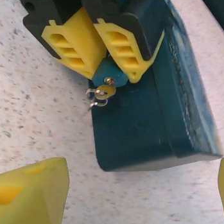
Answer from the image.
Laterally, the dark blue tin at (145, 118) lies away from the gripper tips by 0.2 centimetres right.
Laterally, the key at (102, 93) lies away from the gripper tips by 2.7 centimetres left.
